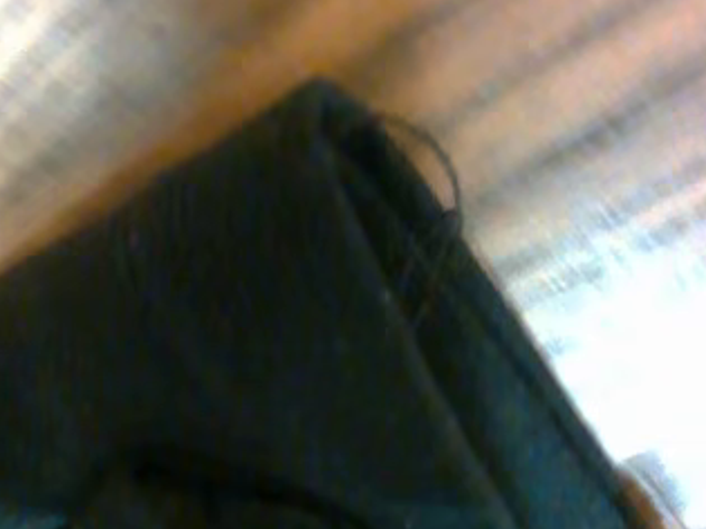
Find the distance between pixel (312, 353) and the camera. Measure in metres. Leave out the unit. 0.083
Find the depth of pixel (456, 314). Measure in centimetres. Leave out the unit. 8.4
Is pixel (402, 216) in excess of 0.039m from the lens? Yes
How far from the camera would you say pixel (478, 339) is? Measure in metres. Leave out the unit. 0.085
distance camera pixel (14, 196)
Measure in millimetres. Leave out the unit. 76
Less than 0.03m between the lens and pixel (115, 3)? No
